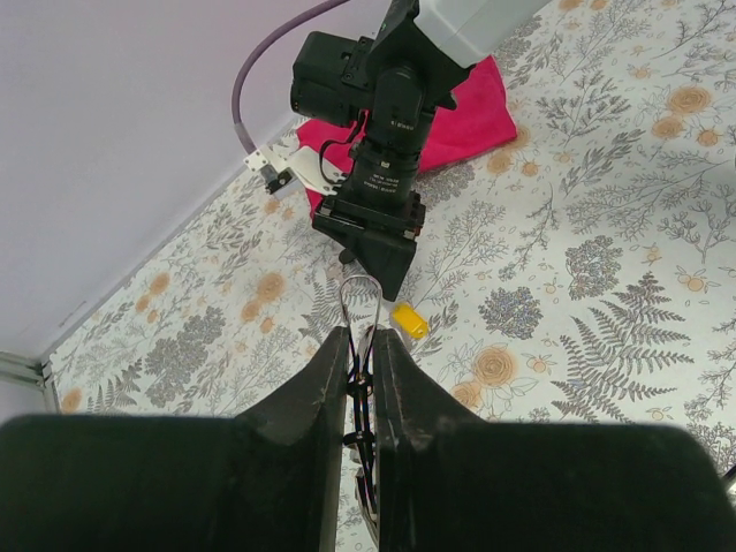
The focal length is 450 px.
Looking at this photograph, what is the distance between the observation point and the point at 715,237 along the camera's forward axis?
0.408m

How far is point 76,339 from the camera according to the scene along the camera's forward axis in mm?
733

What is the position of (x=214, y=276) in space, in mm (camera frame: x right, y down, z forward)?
(-226, 0, 662)

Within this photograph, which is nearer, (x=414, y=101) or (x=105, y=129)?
(x=414, y=101)

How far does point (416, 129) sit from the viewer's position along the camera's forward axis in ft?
1.172

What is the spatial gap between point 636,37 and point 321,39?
16.71 inches

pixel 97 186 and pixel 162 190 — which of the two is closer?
pixel 97 186

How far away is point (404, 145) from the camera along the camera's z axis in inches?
14.52

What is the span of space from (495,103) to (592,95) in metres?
0.112

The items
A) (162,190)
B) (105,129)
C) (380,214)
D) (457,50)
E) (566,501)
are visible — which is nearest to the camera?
(566,501)

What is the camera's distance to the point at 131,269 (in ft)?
2.477

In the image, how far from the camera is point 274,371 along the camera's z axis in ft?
1.779

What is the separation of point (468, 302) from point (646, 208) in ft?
0.660

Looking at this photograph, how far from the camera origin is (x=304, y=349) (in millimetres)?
538

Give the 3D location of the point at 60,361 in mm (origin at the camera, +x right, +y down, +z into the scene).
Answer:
(-503, 140, 726)

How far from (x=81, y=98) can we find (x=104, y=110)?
2.9cm

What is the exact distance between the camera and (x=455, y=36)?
270mm

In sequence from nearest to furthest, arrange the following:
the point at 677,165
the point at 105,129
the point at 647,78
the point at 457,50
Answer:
the point at 457,50, the point at 677,165, the point at 647,78, the point at 105,129

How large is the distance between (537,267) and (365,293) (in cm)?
19.6

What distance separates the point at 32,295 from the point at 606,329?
804 mm

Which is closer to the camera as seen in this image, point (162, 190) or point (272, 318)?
point (272, 318)

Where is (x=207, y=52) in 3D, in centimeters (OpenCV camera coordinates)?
(-22.8, -31.8, 63.8)

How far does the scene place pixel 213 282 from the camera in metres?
0.656
